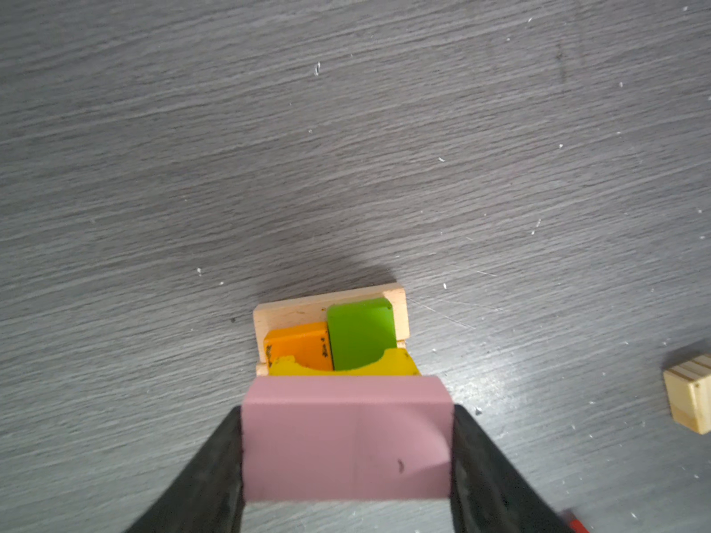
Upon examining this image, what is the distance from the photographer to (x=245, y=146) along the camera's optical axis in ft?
0.47

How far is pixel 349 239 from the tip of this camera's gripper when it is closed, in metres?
0.09

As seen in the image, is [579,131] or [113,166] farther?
[579,131]

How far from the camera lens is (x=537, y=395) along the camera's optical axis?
0.18 meters

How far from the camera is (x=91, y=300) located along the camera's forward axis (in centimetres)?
14.5

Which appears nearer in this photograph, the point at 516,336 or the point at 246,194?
the point at 246,194

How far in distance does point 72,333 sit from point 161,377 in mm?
48

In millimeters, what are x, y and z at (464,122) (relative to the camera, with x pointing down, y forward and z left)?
(-70, 155, -56)

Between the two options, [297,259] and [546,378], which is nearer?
[297,259]

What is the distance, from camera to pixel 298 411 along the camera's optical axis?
0.08 meters

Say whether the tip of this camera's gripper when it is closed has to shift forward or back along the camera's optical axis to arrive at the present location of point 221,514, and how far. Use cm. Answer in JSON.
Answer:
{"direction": "back", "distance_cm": 2.2}

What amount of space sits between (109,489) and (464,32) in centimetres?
29.0

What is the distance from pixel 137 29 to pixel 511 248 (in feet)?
0.70

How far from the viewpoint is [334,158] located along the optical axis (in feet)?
0.49

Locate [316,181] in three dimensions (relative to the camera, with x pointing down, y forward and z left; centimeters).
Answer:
(-4.1, 15.0, 2.0)

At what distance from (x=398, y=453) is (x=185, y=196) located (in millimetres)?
140

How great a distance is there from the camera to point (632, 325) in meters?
0.18

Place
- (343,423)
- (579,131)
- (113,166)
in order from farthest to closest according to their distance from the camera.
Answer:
1. (579,131)
2. (113,166)
3. (343,423)

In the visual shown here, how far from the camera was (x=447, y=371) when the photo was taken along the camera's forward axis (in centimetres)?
17.0

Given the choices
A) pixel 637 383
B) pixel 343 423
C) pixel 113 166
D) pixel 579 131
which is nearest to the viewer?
pixel 343 423

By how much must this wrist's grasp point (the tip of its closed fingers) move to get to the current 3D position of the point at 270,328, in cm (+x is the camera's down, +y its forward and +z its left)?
(-2.0, 4.6, 3.6)

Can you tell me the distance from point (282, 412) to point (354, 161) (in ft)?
0.37

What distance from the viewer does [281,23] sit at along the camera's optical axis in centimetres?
14.0

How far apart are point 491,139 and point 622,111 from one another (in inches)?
2.91

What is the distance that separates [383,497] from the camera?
0.08 metres

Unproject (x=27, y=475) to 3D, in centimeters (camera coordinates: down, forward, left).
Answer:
(10.1, 15.2, 17.0)

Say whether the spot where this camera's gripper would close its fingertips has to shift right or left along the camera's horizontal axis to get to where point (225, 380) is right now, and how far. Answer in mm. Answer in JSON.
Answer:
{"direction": "left", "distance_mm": 64}
